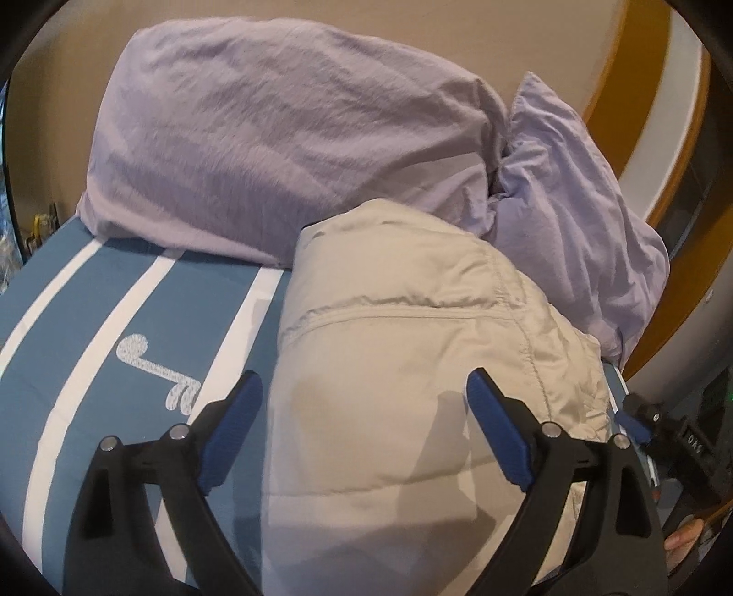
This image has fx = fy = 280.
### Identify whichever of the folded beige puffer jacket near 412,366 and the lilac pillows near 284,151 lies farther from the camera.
lilac pillows

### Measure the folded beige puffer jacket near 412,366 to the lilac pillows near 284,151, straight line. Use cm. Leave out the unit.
24.8

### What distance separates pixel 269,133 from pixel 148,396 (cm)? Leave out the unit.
27.6

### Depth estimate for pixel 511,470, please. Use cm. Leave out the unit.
6.6

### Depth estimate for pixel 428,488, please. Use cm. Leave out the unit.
9.8

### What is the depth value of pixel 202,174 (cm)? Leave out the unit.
24.8

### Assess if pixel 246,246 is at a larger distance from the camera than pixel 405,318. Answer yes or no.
yes

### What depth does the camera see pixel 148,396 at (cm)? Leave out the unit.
17.1

